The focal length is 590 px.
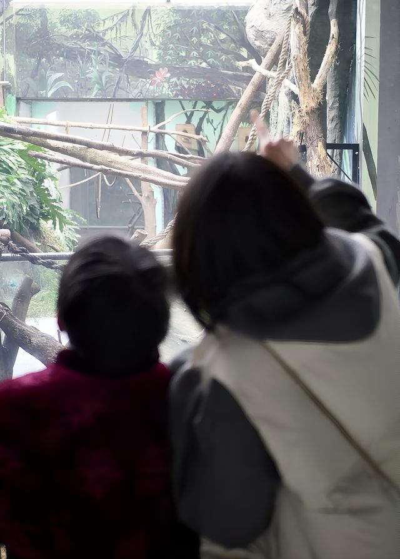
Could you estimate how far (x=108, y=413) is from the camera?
1.92ft

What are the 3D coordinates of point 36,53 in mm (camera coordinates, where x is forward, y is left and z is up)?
(8398, 2310, 3198)

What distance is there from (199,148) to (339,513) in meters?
8.15

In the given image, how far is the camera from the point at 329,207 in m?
0.69

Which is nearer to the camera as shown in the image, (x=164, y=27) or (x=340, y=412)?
(x=340, y=412)

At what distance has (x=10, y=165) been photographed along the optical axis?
4547 millimetres

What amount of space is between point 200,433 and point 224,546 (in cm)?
12

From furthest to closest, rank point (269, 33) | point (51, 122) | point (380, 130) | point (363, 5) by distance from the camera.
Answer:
point (269, 33)
point (51, 122)
point (363, 5)
point (380, 130)

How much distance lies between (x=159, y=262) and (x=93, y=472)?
221 mm

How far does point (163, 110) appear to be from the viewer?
8430 millimetres

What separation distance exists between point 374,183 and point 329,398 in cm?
176

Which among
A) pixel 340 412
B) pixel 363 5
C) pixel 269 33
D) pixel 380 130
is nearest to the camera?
pixel 340 412

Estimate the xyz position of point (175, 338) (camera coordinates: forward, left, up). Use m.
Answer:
(6.39, 0.27, -0.64)

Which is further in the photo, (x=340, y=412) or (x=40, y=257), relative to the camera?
(x=40, y=257)

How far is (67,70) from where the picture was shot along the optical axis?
8.45 metres

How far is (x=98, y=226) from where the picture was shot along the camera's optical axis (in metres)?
8.59

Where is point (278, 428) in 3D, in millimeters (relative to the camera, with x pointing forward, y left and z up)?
(492, -65, -123)

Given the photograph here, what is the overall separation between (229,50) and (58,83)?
246cm

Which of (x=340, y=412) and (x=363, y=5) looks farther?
(x=363, y=5)

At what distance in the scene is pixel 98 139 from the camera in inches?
337

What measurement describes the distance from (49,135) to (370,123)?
1.82 metres

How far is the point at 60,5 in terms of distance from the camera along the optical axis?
838 centimetres

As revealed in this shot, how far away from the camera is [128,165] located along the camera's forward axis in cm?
383
